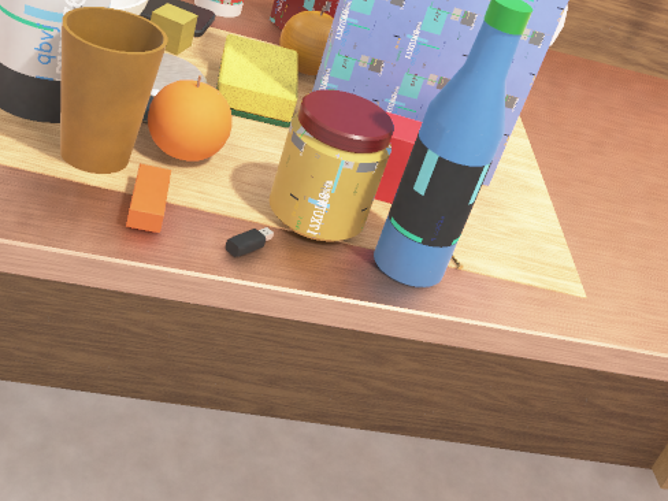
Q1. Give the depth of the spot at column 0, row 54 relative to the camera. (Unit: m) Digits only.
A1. 0.773

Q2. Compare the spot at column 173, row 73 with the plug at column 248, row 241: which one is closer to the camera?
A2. plug at column 248, row 241

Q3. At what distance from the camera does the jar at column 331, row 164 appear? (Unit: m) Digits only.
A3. 0.722

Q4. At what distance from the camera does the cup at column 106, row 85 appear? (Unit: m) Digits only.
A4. 0.705

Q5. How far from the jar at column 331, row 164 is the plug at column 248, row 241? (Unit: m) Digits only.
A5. 0.086

